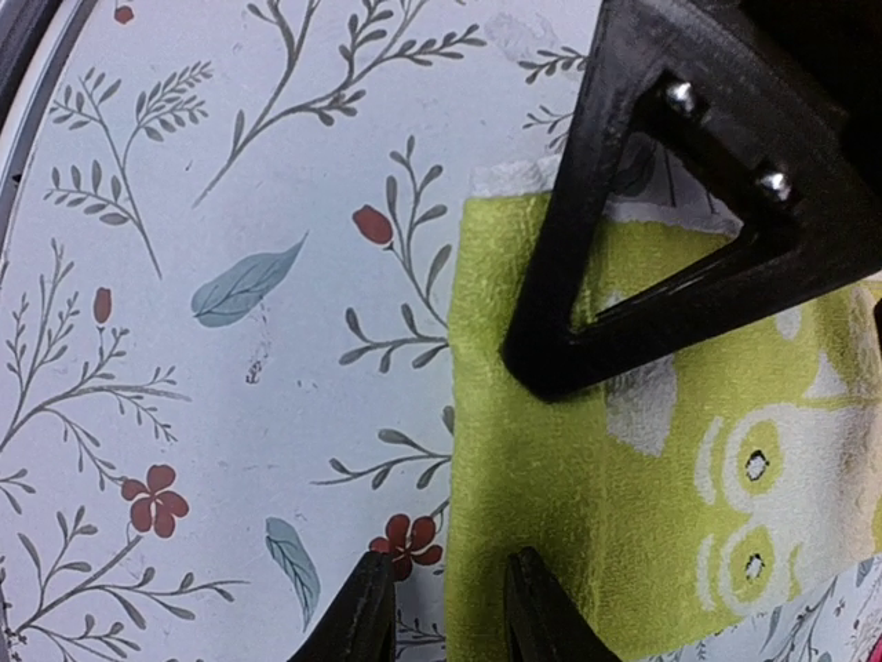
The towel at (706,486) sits 7.6 cm from the gripper's fingertips.
